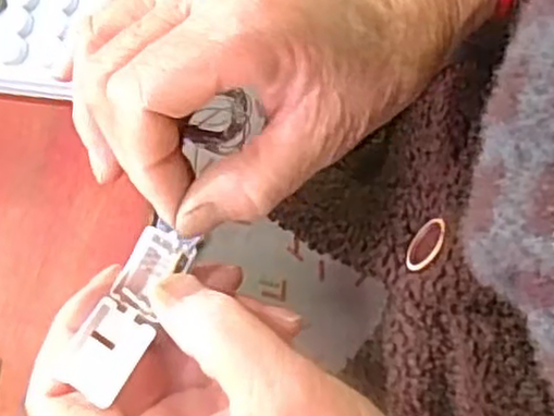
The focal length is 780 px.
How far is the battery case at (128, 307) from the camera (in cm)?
23.7
